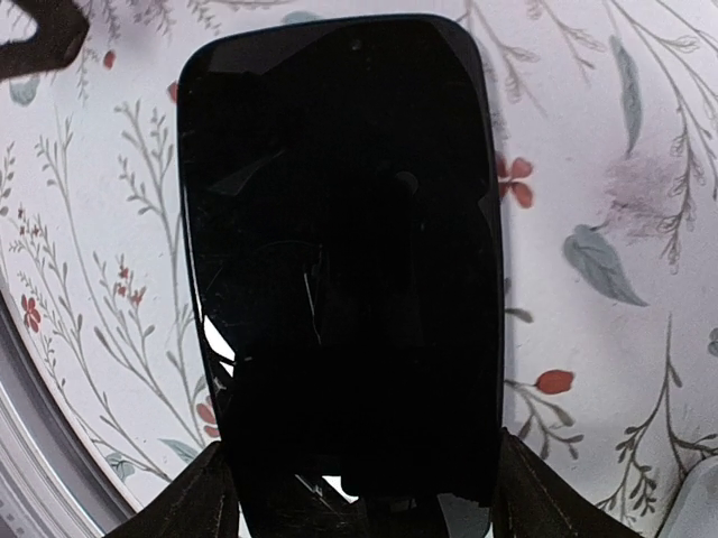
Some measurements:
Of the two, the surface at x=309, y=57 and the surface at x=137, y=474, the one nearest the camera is the surface at x=309, y=57.
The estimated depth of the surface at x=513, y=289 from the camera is 8.9 cm.
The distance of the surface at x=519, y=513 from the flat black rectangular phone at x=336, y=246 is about 8.0 cm.
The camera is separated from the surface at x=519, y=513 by 7.6 cm.
